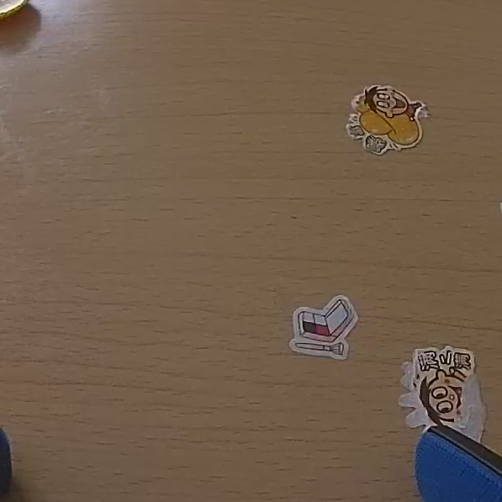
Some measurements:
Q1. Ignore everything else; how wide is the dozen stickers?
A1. approx. 2.7 cm

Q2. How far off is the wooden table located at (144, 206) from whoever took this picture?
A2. approx. 19.3 cm

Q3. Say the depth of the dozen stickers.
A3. approx. 21.3 cm

